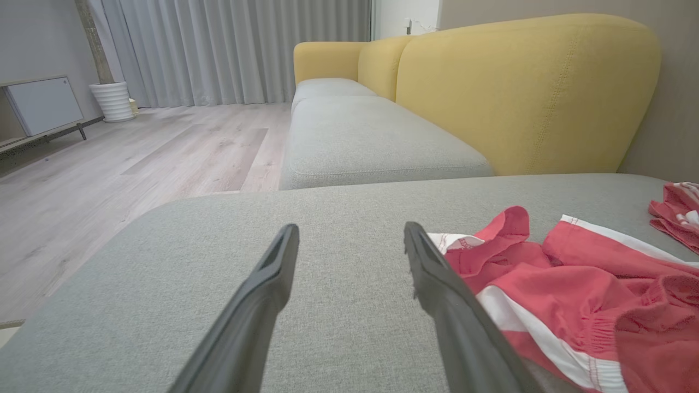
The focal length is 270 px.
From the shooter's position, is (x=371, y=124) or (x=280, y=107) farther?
(x=280, y=107)

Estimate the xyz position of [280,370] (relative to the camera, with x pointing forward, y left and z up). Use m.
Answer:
(0.199, 0.052, -0.124)

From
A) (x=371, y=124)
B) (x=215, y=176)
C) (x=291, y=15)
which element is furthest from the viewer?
(x=291, y=15)

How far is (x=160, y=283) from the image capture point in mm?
278

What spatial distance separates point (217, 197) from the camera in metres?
0.47

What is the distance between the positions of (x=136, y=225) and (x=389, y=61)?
1640 millimetres

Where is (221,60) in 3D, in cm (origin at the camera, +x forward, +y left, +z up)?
(324.2, 157.6, 183.2)

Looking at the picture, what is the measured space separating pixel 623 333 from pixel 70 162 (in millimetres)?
2534

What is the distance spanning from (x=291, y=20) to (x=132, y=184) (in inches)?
111.39

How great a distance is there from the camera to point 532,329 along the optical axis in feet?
0.61

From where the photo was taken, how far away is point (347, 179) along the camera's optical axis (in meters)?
0.63

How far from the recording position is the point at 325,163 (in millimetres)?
652

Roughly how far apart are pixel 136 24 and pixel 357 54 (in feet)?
8.66

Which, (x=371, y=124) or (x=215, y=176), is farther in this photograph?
(x=215, y=176)

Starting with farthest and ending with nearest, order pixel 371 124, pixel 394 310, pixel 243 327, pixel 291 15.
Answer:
1. pixel 291 15
2. pixel 371 124
3. pixel 394 310
4. pixel 243 327

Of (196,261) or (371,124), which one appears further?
(371,124)

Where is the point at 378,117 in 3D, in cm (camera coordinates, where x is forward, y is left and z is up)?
(96.8, -10.4, 32.9)

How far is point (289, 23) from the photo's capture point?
3.17 meters

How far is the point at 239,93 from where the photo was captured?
3453mm

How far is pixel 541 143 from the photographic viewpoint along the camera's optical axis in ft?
2.06

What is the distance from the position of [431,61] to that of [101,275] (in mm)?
1248

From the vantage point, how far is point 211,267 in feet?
0.97

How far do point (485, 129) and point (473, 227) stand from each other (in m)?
0.57
